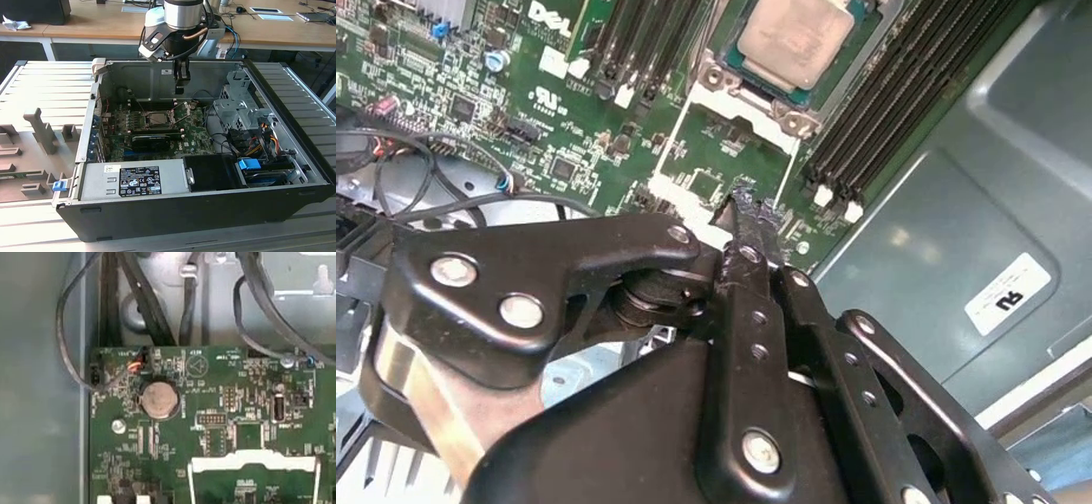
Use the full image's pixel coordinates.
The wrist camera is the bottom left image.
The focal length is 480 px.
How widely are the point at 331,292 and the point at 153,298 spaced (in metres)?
0.126

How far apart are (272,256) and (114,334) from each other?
13.0cm

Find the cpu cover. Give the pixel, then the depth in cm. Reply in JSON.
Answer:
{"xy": [255, 455], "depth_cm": 24.2}

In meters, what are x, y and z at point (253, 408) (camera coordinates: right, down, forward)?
(0.047, 0.017, 0.264)

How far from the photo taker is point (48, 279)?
0.233 meters

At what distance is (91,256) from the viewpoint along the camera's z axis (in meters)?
0.259

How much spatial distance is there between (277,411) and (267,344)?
41mm

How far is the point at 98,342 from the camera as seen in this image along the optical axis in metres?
0.291

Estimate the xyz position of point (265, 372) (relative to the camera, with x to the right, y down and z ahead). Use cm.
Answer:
(5.4, -0.3, 26.4)

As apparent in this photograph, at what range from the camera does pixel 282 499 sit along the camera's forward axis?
0.258 metres

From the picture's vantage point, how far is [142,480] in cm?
27.1

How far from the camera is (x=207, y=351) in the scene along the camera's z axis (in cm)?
27.0

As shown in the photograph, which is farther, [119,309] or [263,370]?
[119,309]

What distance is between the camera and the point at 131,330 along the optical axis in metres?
0.295

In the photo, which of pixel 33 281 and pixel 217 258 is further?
pixel 217 258

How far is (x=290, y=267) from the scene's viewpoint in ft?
0.607

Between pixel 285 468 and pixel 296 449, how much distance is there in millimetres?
12
